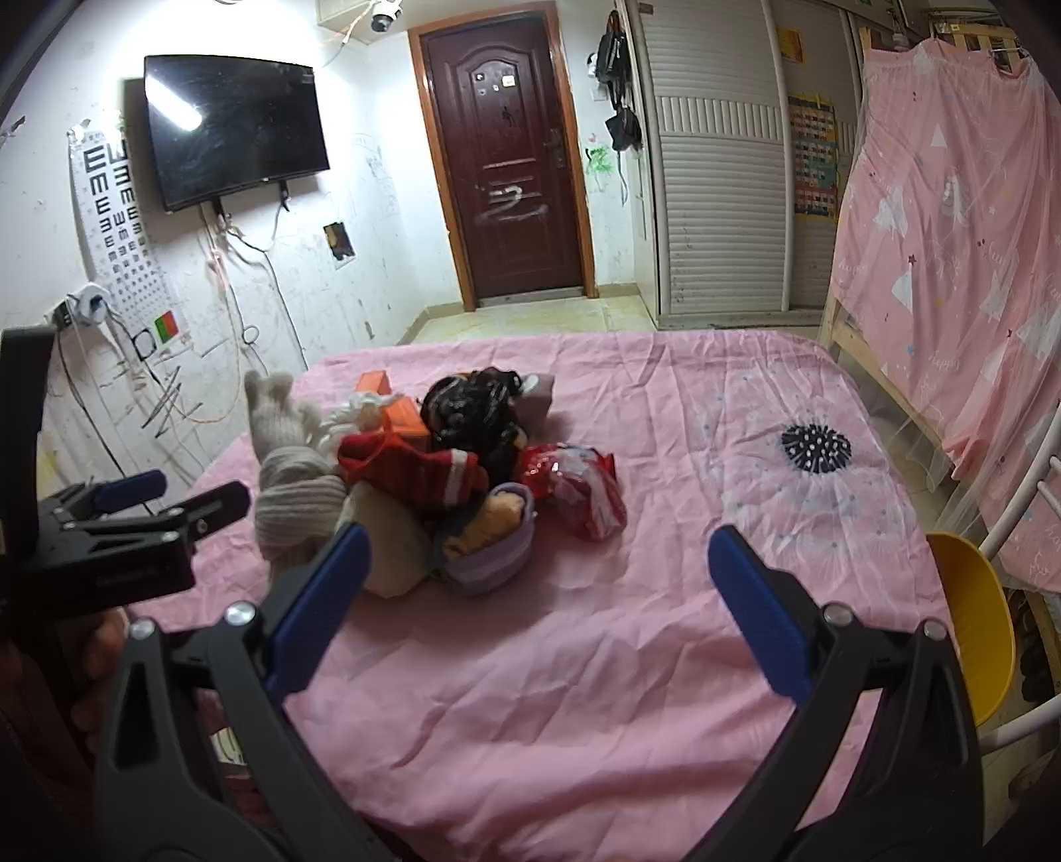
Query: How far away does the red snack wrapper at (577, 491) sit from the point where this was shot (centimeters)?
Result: Around 20.3 cm.
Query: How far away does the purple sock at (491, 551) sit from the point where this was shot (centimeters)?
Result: Around 17.7 cm.
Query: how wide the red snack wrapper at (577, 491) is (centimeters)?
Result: Around 4.0 cm.
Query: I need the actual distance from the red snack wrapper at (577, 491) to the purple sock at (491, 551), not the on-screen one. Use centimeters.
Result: Around 5.4 cm.
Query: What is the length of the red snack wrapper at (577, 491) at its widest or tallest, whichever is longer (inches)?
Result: Around 2.6 in.
